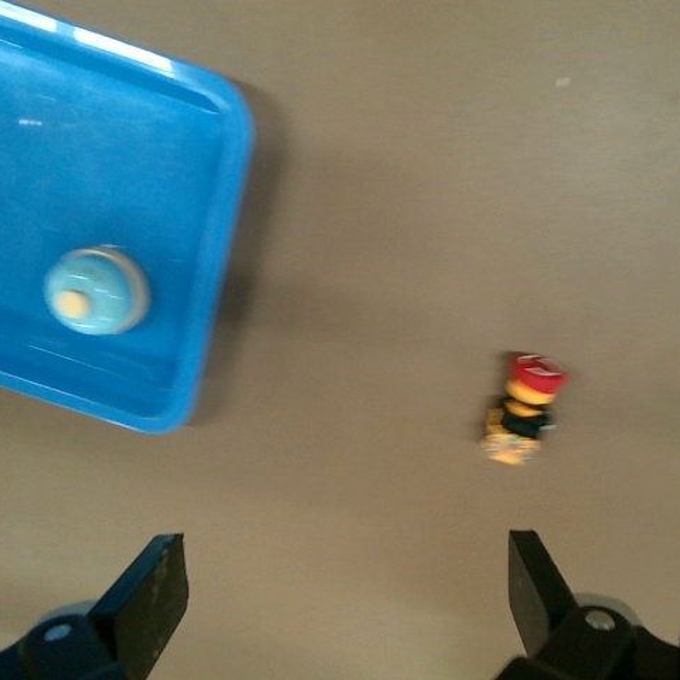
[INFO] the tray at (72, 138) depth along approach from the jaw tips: 9.4 inches.
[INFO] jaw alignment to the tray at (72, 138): Left 8.0 inches / up 6.9 inches.
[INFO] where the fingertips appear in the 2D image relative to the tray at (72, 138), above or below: Below.
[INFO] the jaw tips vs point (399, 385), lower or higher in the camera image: Lower.
